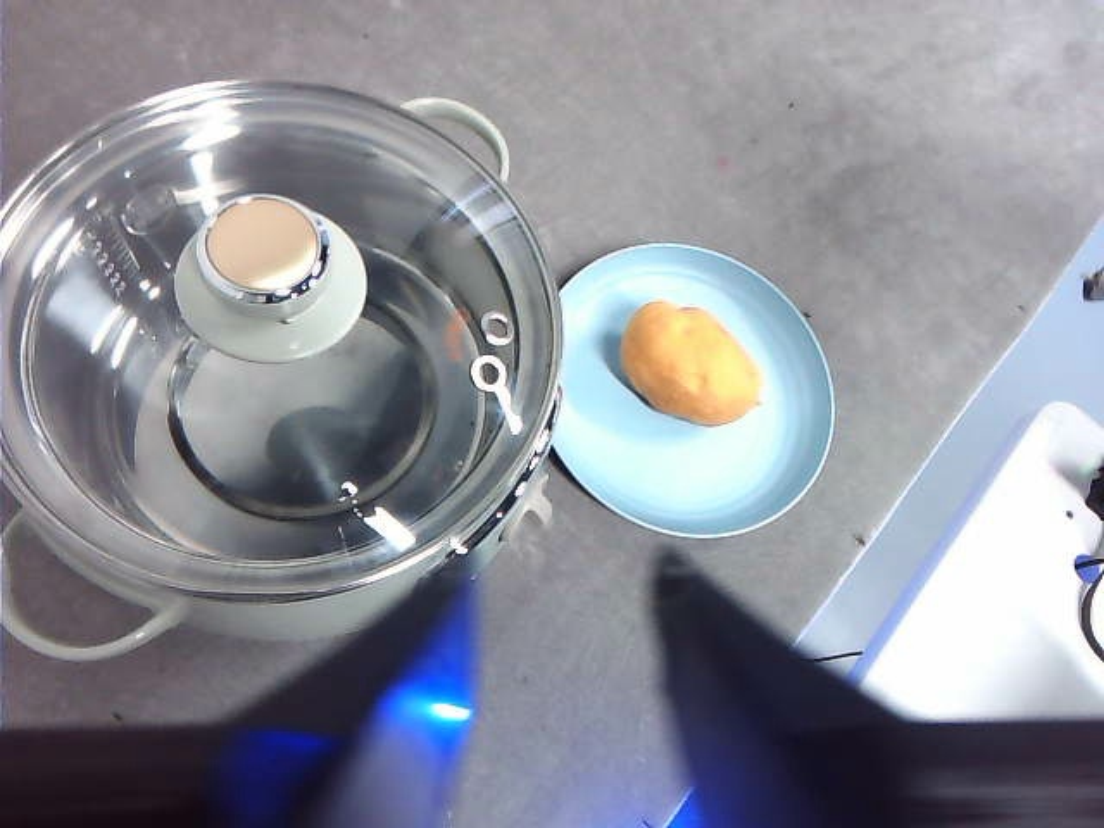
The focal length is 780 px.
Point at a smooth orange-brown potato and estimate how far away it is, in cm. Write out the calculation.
Location: (687, 366)
Opposite edges: (635, 313), (738, 417)
Apparent span = sqrt((738 - 635)^2 + (417 - 313)^2) = 146 px
Real span ≈ 8.9 cm
Distance = focal length * real span / apparent span = 780 * 8.9 / 146 = 47.5 cm
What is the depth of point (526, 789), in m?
0.420
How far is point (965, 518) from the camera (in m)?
0.527
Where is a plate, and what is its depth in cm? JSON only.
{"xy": [683, 478], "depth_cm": 49.1}
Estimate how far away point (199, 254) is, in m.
0.286
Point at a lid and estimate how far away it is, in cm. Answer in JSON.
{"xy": [282, 314], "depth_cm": 29.4}
